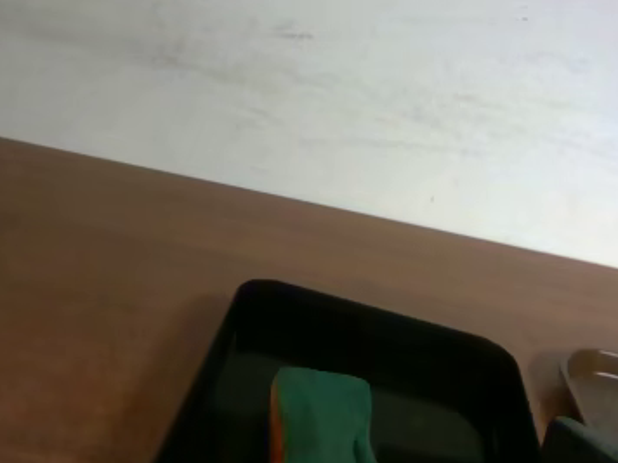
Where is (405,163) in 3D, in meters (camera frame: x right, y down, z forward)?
(0.103, -0.073, 0.627)

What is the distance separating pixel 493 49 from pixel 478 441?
386 millimetres

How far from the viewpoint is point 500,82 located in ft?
1.928

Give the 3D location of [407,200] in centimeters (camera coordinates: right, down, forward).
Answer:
(10.8, -3.4, 64.5)

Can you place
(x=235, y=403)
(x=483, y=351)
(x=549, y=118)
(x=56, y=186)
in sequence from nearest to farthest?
1. (x=235, y=403)
2. (x=483, y=351)
3. (x=56, y=186)
4. (x=549, y=118)

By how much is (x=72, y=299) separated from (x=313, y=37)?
0.348 metres

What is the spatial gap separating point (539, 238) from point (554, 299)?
0.373ft

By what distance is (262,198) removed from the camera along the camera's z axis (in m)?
0.626

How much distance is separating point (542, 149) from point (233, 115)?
32.9cm

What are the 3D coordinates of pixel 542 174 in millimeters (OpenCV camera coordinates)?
(249, -61, 627)

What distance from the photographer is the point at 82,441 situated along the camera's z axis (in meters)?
0.289

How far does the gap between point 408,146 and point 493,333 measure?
0.752ft

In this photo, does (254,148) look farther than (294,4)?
Yes

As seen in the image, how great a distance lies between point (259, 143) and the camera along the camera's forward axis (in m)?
0.622

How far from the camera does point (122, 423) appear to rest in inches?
12.04

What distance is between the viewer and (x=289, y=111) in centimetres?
60.6

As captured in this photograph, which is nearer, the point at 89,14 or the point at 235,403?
the point at 235,403

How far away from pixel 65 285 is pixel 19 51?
32.0 cm

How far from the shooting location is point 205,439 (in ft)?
1.017

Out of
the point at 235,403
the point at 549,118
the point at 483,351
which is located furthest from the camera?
the point at 549,118

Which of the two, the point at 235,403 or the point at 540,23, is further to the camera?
the point at 540,23

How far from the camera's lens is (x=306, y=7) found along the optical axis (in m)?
0.562

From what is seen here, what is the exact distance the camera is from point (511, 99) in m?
0.595
